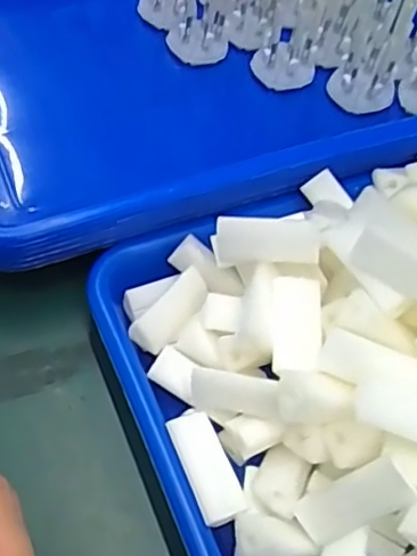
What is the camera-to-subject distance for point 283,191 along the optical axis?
365 millimetres

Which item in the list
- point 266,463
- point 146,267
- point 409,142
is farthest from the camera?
point 409,142

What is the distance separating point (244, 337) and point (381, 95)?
0.207 metres

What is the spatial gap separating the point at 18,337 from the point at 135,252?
7.5 centimetres

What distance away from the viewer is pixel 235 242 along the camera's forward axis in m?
0.308

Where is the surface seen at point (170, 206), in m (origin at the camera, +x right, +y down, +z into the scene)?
(-0.021, -0.036, 0.338)

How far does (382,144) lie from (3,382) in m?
0.241

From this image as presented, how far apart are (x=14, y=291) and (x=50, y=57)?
0.205 m

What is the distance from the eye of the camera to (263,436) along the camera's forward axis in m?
0.287

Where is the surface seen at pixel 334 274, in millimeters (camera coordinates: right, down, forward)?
(60, -2, 336)

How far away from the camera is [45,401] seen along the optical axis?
319 millimetres

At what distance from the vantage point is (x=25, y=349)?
1.082 feet

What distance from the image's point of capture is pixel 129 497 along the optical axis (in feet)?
0.990

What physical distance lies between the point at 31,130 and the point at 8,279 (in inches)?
3.81

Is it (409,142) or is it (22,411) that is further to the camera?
(409,142)

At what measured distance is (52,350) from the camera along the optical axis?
1.089ft

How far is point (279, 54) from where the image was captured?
0.411m

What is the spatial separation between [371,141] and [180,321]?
148mm

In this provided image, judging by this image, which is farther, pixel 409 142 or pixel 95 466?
pixel 409 142

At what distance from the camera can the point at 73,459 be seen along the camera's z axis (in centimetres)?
30.7

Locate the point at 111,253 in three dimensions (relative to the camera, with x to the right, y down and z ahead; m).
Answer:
(-0.052, -0.013, 0.340)

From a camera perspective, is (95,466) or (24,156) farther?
(24,156)

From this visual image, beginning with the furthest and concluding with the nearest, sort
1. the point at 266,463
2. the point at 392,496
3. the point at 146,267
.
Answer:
the point at 146,267 > the point at 266,463 > the point at 392,496
